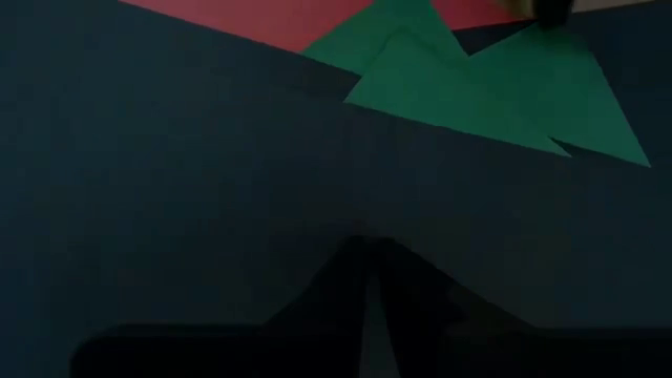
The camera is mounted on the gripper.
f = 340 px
[request] What is the distance between the camera and the point at column 116, row 16 in centimetres?
[reply] It's about 10.8 centimeters away.
[request] Using depth, how far is the point at column 374, row 106 from the point at column 116, row 16 in centimetres?
[reply] About 8.9 centimeters apart.
[request] i need the depth for the point at column 446, row 75
(in centimetres)
[reply] Roughly 12.1 centimeters from the viewpoint.
[request] Range to the point at column 374, row 106 in centimetres?
[reply] Around 11.7 centimeters.
[request] I'd like to know the distance between the point at column 614, row 93 and the point at column 5, row 278. (in centimetres)
[reply] My estimate is 21.7 centimeters.
[request] is the camera less than 30 centimeters away from the point at column 614, row 93
Return a boolean.
[reply] True
[request] camera to the point at column 155, row 41 distance pls
(in centimetres)
[reply] 10.9 centimeters from the camera.
[request] Estimate the distance from the camera to the point at column 5, row 278. (in centimetres)
[reply] Approximately 10.1 centimeters.
